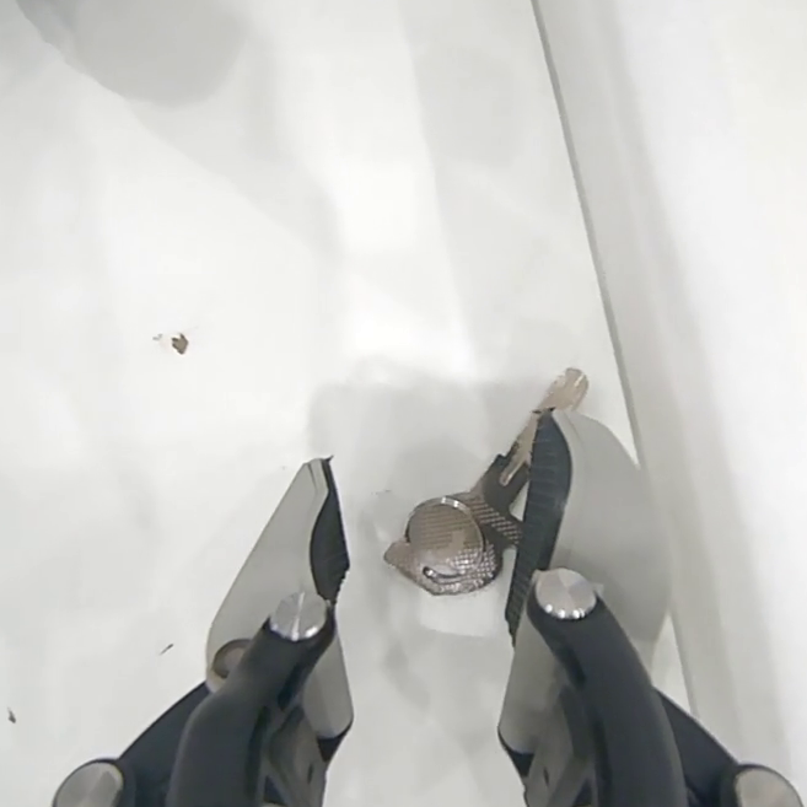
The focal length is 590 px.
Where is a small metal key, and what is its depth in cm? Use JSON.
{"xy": [452, 545], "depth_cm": 13.4}
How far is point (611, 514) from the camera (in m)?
0.10
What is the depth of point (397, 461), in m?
0.14
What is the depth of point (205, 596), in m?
0.14
